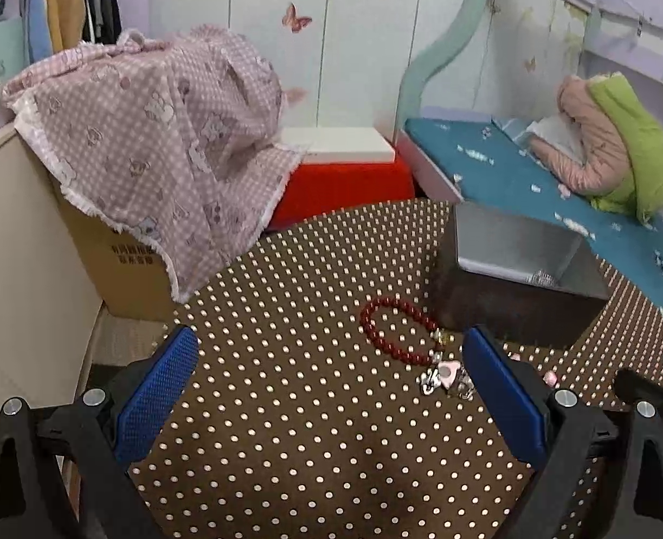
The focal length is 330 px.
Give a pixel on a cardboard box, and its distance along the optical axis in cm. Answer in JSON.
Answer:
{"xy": [123, 275], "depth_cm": 89.5}

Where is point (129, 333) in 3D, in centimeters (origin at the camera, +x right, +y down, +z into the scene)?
(-69.9, 24.1, 99.2)

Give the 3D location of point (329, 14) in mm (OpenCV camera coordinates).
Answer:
(-6, -1024, 1060)

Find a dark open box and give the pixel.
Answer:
(519, 275)

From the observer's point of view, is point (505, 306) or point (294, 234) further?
point (294, 234)

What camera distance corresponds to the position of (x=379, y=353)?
240 mm

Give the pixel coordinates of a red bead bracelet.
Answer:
(397, 329)

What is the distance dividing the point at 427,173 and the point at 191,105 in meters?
0.898

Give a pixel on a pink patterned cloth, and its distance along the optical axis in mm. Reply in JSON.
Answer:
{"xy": [155, 128], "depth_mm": 586}

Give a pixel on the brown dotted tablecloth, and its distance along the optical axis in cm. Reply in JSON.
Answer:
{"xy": [302, 427], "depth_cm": 19.5}

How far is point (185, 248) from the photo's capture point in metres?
0.737

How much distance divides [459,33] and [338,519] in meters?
1.658

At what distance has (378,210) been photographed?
0.371 m

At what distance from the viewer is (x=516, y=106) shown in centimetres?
143.7

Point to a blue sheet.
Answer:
(619, 239)

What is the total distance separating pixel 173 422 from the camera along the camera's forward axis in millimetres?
185

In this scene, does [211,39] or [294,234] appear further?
[211,39]

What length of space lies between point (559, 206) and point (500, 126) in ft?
2.288

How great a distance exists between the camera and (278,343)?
0.792 feet

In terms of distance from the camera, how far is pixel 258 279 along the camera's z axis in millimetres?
287

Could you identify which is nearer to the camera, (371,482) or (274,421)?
(371,482)

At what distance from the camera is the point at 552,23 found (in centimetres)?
108.9

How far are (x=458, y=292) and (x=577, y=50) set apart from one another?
6.776ft
